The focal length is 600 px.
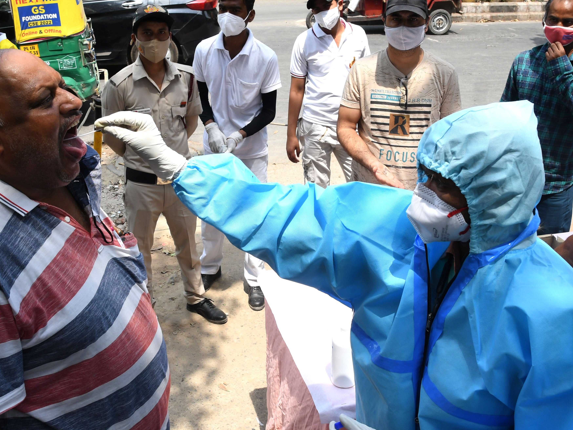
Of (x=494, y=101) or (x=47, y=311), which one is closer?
(x=47, y=311)

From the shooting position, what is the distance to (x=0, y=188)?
4.45ft

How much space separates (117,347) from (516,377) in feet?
3.11

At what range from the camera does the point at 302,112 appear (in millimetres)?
4359

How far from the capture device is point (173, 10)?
28.7 ft

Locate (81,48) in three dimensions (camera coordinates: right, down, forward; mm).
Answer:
(-2530, -2057, 7234)

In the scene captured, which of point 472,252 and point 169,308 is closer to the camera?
point 472,252

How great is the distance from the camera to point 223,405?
10.7 feet

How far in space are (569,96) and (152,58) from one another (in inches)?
92.6

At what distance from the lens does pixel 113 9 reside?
8.57 m

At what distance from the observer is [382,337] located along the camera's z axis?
152 centimetres

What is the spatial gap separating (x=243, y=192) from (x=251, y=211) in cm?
6

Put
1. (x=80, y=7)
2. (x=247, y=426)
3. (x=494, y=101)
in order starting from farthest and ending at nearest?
(x=494, y=101) → (x=80, y=7) → (x=247, y=426)

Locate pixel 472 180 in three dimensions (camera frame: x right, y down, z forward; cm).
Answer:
(42, -8, 136)

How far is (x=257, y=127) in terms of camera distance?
13.3ft

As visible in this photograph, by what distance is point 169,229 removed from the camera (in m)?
3.87

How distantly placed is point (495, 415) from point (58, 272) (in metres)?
1.07

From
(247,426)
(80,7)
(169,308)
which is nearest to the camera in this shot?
(247,426)

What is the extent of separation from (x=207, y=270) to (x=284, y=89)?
5.19 meters

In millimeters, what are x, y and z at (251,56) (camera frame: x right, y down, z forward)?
(-242, -1078, 4041)

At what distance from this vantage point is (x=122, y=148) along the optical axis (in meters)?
3.17

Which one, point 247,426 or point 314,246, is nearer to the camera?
point 314,246

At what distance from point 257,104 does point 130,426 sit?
2920 mm
